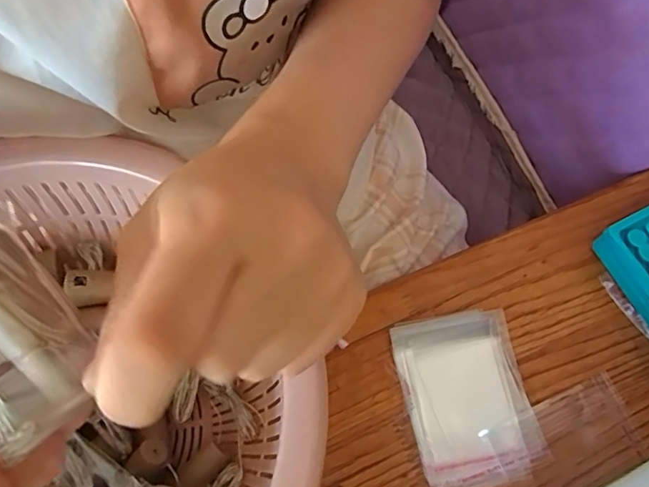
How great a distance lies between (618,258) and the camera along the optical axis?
31.7 cm

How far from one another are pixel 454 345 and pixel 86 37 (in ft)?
0.841

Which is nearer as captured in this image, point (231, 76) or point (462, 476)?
point (231, 76)

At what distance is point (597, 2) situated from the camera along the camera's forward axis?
35.2cm

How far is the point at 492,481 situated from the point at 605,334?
0.406ft

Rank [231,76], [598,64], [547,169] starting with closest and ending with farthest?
1. [231,76]
2. [598,64]
3. [547,169]

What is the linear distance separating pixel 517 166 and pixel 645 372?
0.760ft

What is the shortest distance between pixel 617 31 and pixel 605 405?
24.9 centimetres

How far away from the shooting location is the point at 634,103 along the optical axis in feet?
1.136

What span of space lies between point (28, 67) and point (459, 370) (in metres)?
0.277

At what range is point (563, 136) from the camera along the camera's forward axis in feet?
1.354

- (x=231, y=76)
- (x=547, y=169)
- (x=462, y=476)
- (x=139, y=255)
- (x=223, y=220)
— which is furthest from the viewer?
(x=547, y=169)

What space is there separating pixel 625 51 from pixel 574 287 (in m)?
0.163

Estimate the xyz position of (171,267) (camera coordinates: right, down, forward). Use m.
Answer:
(-0.036, 0.006, 0.122)

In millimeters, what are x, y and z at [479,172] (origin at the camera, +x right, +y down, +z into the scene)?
(150, -67, 483)

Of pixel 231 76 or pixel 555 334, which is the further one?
pixel 555 334

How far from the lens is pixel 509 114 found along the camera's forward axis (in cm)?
46.9

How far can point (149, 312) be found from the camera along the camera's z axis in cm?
11.5

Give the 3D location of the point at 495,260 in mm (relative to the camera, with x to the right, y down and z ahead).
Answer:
(120, 13, 347)

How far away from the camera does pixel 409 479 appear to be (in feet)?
0.982

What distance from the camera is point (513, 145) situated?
18.75 inches

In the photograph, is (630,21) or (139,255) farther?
(630,21)

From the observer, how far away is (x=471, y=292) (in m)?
0.341
